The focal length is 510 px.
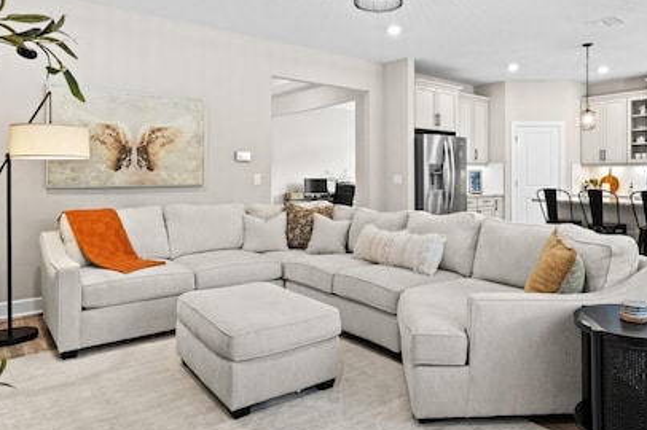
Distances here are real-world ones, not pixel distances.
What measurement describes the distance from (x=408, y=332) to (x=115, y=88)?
373cm

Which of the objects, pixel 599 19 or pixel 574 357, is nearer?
pixel 574 357

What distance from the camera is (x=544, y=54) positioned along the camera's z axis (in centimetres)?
602

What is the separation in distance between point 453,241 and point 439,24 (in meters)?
2.41

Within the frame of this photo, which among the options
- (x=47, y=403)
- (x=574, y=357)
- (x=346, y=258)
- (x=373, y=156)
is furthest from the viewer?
(x=373, y=156)

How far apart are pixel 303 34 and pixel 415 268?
3012mm

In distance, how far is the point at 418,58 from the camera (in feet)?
21.0

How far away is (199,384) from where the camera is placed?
10.3 feet

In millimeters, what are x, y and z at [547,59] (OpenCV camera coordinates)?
(2931, -2034, 6262)

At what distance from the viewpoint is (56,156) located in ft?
12.7

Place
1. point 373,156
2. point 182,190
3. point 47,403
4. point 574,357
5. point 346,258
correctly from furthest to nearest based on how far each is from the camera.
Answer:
point 373,156 → point 182,190 → point 346,258 → point 47,403 → point 574,357

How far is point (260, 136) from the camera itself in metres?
5.85

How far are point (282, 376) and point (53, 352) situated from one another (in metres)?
1.86

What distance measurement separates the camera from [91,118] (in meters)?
4.83

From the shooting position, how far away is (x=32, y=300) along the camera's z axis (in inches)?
187

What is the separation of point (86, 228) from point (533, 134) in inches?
251

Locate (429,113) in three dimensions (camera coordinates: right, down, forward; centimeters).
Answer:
(147, -140, 685)

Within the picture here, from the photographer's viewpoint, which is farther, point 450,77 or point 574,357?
point 450,77

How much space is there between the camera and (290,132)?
10320 millimetres

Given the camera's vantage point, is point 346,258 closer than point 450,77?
Yes

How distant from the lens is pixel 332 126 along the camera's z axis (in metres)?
10.9

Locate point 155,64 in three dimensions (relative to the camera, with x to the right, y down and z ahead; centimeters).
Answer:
(-159, -147, 515)

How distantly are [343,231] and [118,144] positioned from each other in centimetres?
221
